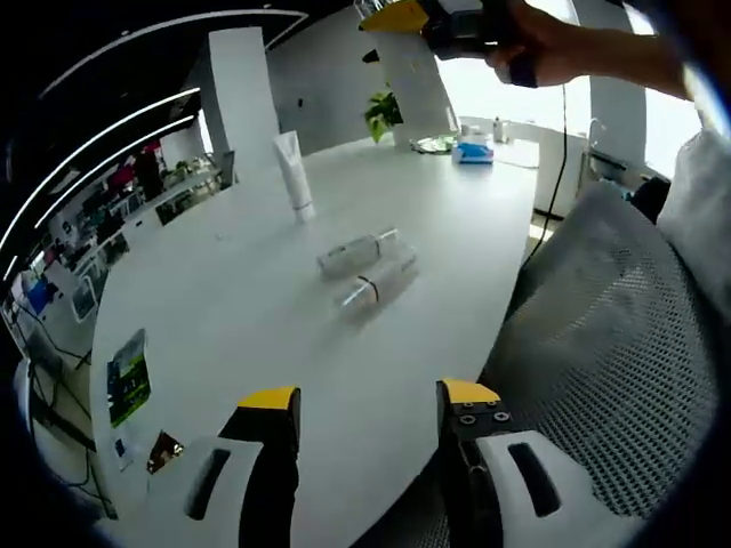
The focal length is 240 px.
Which sits further from the lens, point column 418, row 218 or point column 360, row 281? Answer in a sentence.
Answer: As for point column 360, row 281 and point column 418, row 218, the farther away is point column 418, row 218.
Identify whichever of point column 344, row 129 and point column 507, row 200 lies farther from the camera. Answer in a sentence.
Answer: In terms of distance to the camera, between point column 344, row 129 and point column 507, row 200 the larger belongs to point column 344, row 129.
For this photo, is point column 452, row 225 or point column 466, row 184 closer to the camera? Answer in a sentence.
Answer: Of point column 452, row 225 and point column 466, row 184, nearest the camera position is point column 452, row 225.
Please report the distance between the lens and point column 501, row 322. Answer in a sentence.
Answer: From where the picture was taken, point column 501, row 322 is about 0.221 m away.
Judging from the image, how far is point column 418, row 218 from point column 466, row 184? Answer in a sentence.
Answer: Going straight from point column 418, row 218 to point column 466, row 184 covers 0.235 m.
Give me the direct distance from point column 452, row 225 to point column 501, row 322. Answer in a sentence.
Answer: A straight line from point column 452, row 225 to point column 501, row 322 would be 0.211 m long.
